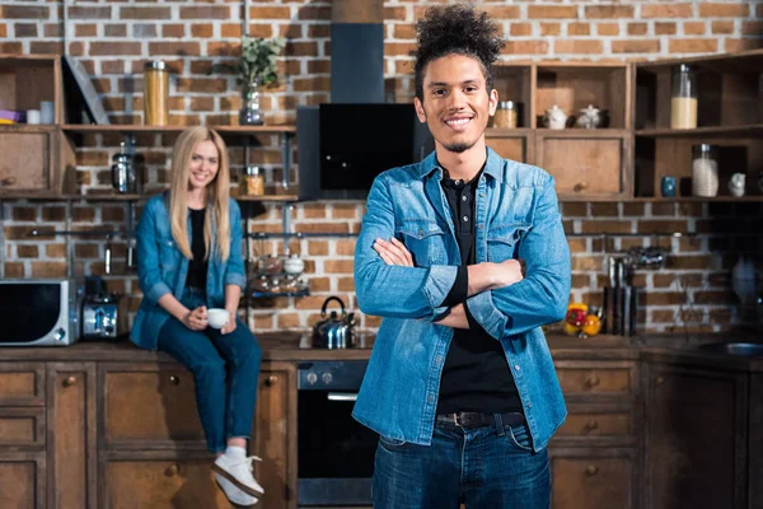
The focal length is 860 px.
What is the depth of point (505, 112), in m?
3.646
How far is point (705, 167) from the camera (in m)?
3.656
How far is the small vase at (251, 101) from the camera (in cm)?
369.5
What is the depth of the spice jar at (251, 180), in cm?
366.2
